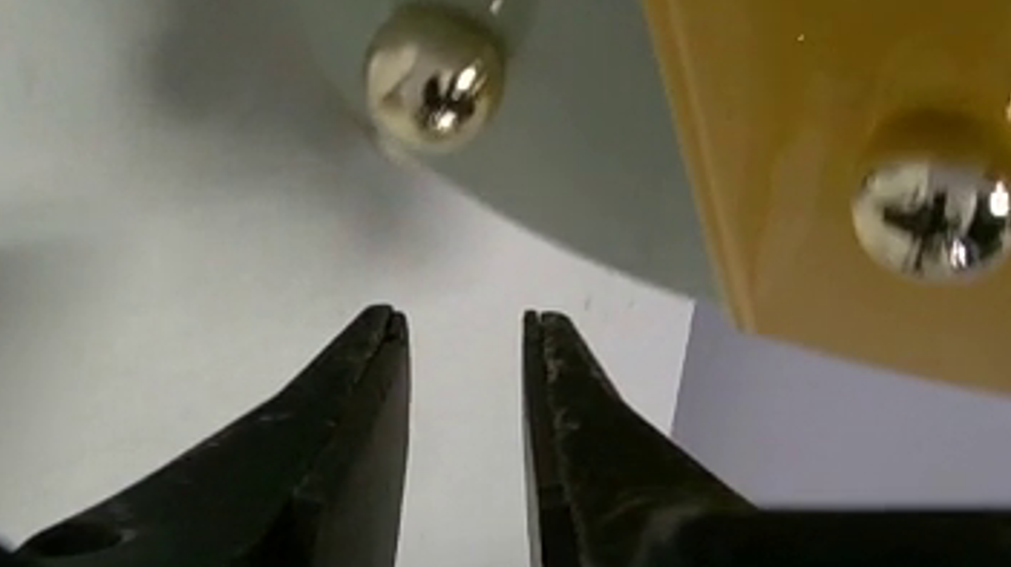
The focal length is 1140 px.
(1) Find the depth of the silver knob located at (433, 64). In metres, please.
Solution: About 0.17 m from the camera.
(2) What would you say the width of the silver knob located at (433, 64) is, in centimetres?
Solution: 2 cm
